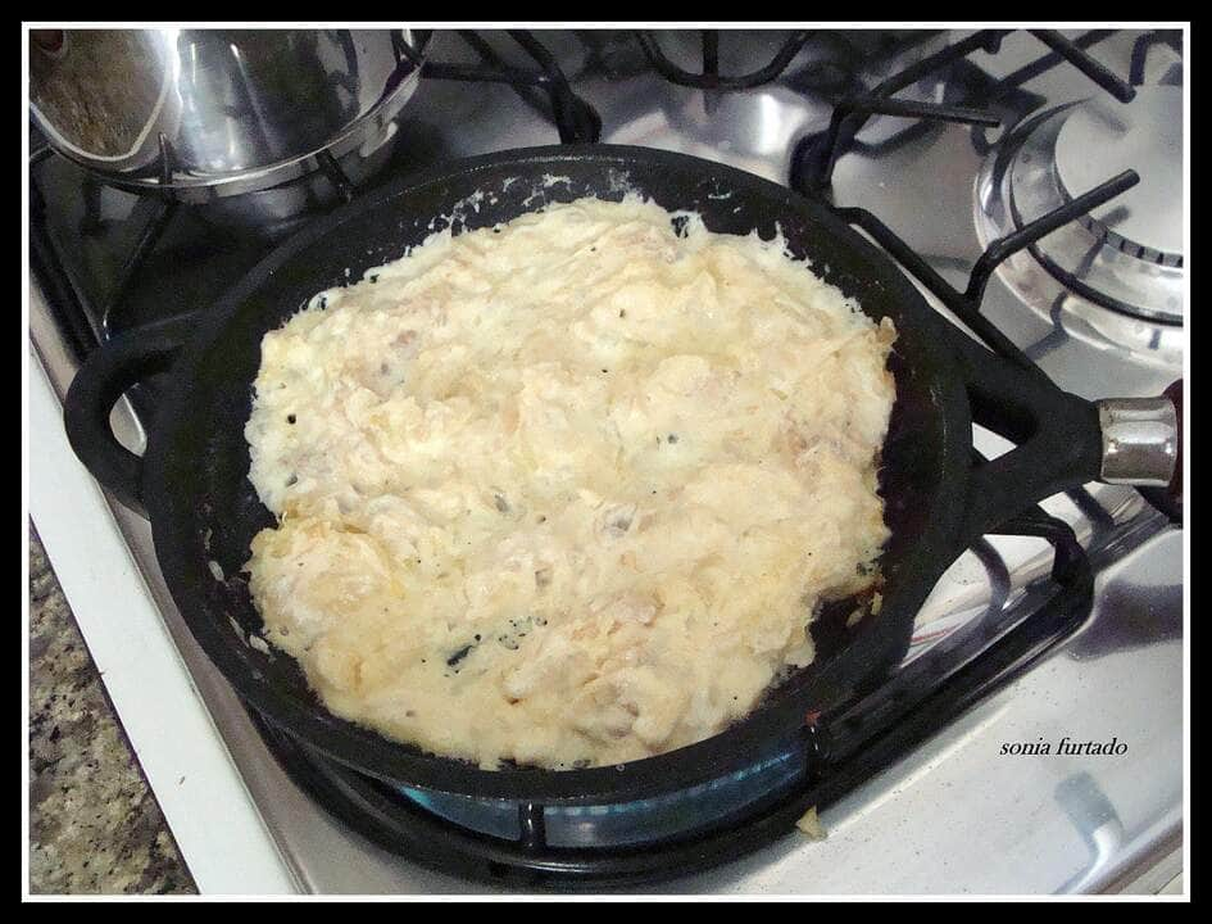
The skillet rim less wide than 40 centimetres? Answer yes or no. Yes.
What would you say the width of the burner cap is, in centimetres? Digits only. 6.6
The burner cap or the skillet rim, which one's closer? skillet rim
